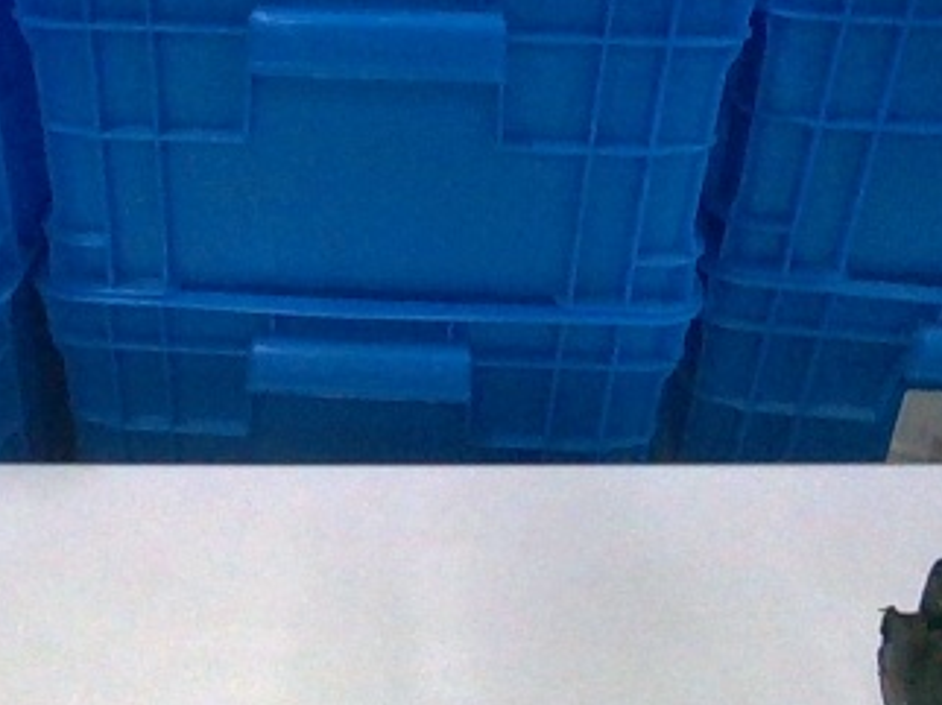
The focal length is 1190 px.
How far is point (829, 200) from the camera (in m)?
0.550
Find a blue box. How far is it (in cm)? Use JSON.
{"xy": [425, 121], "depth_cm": 49.8}
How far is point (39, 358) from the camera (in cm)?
59.1
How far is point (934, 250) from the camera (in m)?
0.558
